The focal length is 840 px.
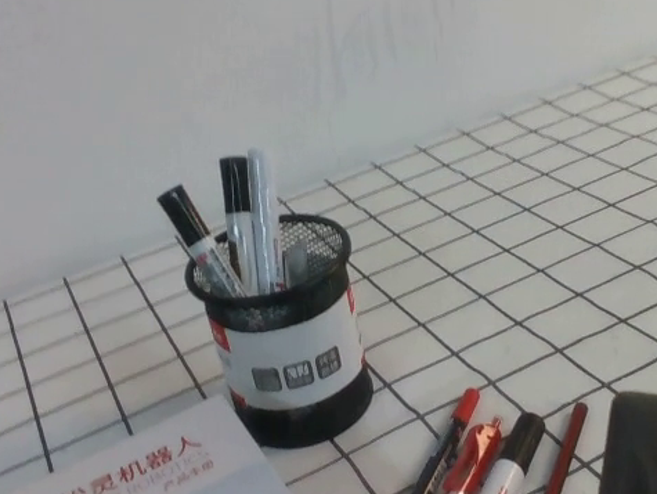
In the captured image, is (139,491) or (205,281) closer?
(139,491)

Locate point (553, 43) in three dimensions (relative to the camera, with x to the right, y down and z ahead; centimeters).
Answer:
(22.1, -19.9, 82.7)

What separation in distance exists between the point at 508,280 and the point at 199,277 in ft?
0.736

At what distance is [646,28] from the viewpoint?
868 millimetres

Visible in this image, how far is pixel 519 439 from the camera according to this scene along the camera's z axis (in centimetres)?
41.6

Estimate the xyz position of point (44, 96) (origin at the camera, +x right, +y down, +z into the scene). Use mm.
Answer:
(-213, -113, 646)

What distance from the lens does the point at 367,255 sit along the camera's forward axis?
2.080 feet

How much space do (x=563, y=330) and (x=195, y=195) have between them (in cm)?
35.5

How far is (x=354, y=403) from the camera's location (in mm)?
465

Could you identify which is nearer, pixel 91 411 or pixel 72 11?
pixel 91 411

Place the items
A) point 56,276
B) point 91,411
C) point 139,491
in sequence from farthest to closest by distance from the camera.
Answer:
point 56,276 > point 91,411 > point 139,491

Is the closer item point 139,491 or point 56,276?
point 139,491

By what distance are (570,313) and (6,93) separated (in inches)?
17.05

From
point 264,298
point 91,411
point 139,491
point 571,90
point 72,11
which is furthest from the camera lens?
point 571,90

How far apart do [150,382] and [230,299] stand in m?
0.159

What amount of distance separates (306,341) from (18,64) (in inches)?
13.53

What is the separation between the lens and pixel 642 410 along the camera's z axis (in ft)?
0.341

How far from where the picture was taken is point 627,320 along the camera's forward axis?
0.500 meters

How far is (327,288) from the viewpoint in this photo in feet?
1.409

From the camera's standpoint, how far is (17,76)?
24.89 inches

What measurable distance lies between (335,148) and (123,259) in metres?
0.214

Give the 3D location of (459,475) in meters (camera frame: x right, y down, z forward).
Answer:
(0.064, 0.112, 0.406)

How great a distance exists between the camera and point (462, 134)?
79.5 cm
